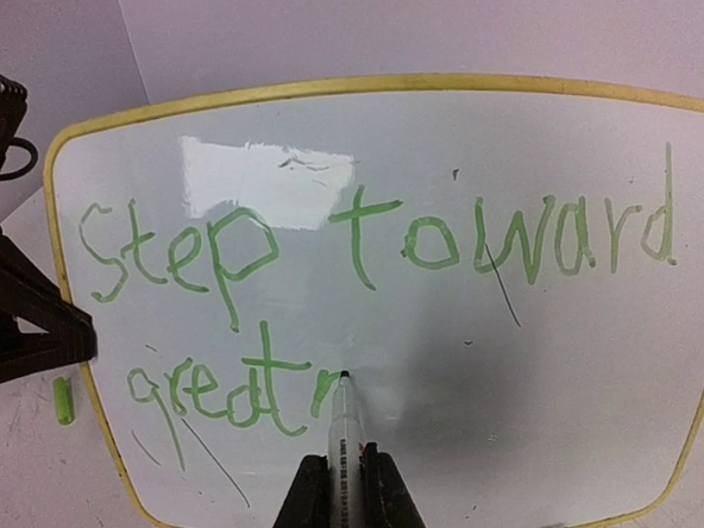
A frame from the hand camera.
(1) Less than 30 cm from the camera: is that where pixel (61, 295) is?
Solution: Yes
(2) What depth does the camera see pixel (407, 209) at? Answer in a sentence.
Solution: The range from the camera to pixel (407, 209) is 13.1 cm.
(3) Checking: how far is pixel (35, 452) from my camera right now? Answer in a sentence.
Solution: From the viewpoint of this photo, pixel (35, 452) is 23.3 cm away.
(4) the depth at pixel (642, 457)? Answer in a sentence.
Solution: From the lens, pixel (642, 457) is about 14.9 cm away.
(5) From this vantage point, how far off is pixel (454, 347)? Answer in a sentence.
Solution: The camera is separated from pixel (454, 347) by 14.2 cm.
